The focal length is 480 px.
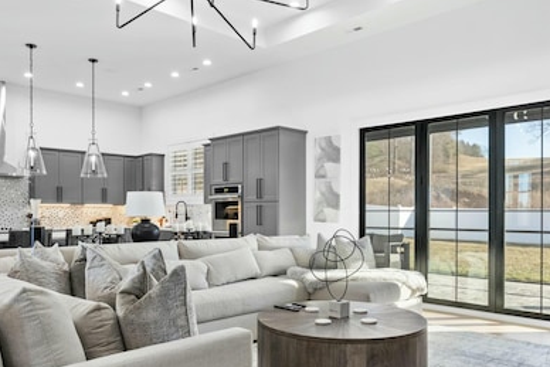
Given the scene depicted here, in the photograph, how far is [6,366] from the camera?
4.73ft

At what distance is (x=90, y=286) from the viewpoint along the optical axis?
7.26 feet

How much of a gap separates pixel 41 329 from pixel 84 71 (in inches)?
272

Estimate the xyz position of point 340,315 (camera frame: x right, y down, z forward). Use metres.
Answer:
(0.41, 0.83, 2.93)

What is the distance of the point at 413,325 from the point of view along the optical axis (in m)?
2.77

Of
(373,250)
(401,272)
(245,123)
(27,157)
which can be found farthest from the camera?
(245,123)

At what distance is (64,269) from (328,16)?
14.5ft

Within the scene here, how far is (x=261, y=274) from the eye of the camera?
15.5ft

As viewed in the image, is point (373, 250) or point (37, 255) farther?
point (373, 250)

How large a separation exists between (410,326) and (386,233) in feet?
10.9

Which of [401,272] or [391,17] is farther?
[391,17]

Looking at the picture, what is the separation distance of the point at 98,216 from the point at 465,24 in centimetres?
737

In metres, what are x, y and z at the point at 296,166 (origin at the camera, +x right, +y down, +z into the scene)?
(0.31, -0.23, 6.84)

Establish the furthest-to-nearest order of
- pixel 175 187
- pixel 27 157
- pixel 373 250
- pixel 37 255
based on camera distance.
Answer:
pixel 175 187
pixel 27 157
pixel 373 250
pixel 37 255

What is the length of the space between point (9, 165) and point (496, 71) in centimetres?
712

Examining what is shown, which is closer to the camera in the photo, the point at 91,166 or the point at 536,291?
the point at 536,291

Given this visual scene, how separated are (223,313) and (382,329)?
1.53m

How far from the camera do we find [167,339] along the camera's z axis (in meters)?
1.77

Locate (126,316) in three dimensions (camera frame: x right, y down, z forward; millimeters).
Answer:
(-565, 509, 1769)

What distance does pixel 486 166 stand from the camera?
5228 mm

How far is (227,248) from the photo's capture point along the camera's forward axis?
476 centimetres

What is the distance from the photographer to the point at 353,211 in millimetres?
6280

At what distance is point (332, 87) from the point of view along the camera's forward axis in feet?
21.8
